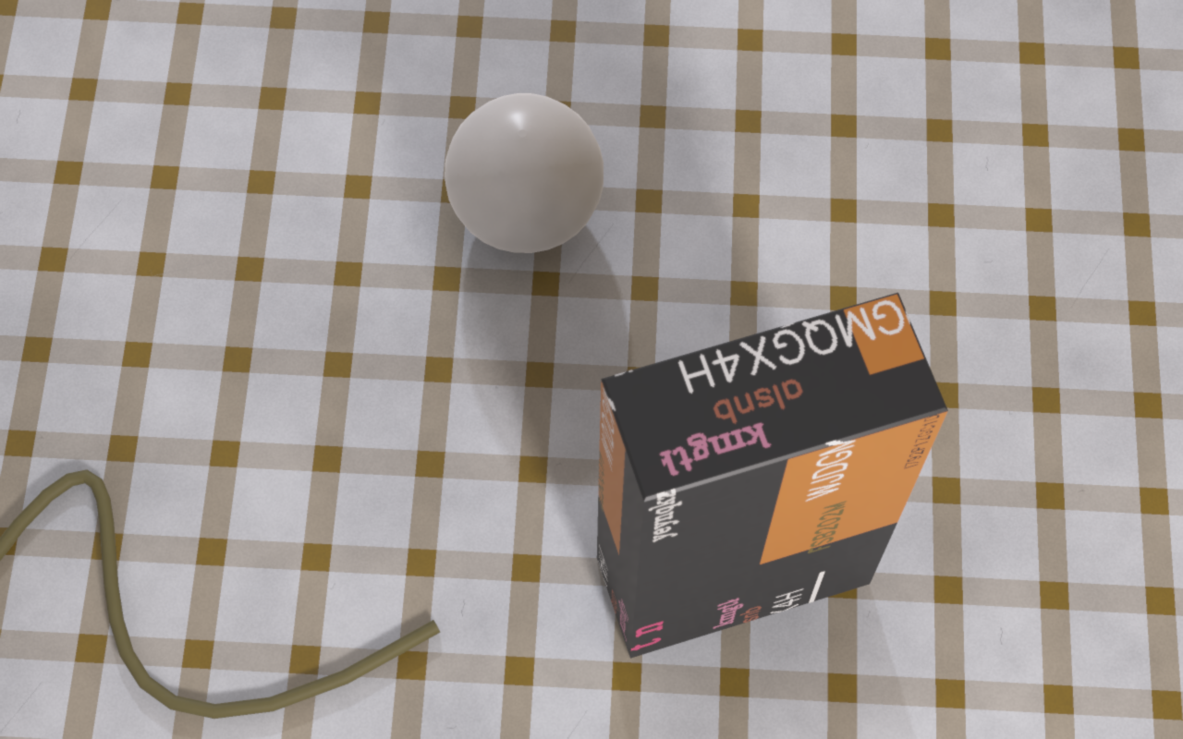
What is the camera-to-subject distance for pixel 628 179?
0.741m

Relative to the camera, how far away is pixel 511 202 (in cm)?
68.4

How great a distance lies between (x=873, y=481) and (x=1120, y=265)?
205mm

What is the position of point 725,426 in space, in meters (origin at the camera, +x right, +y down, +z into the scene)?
(0.036, 0.015, 0.531)

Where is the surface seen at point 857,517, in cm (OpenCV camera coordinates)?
(8.0, 4.5, 60.0)

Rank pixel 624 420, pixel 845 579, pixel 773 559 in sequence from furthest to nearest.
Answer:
pixel 845 579 > pixel 773 559 > pixel 624 420

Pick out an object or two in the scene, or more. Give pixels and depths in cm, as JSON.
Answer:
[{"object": "box", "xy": [760, 470], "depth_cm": 53.0}]

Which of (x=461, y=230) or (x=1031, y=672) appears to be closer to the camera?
(x=1031, y=672)

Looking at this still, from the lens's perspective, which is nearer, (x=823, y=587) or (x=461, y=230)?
(x=823, y=587)

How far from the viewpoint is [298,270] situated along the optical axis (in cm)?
72.5

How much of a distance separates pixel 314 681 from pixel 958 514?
0.746 ft

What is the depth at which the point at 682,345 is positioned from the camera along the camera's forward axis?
714 millimetres

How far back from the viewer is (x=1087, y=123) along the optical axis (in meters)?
0.751

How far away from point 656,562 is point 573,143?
17.7cm

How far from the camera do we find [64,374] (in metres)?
0.708

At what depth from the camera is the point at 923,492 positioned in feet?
2.271

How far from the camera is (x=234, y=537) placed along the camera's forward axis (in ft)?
2.246

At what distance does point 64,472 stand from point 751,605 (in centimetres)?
24.3
